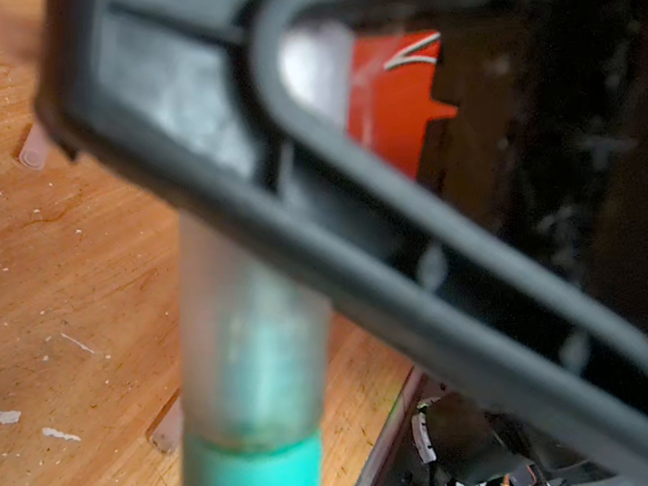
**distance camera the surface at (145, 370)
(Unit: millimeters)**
288 mm

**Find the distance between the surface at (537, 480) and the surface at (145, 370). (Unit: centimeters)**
34 cm

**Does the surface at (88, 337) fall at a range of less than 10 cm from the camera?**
Nope

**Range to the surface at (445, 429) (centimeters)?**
38 cm

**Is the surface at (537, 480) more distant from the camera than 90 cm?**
Nope

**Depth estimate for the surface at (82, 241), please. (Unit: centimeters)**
31 cm

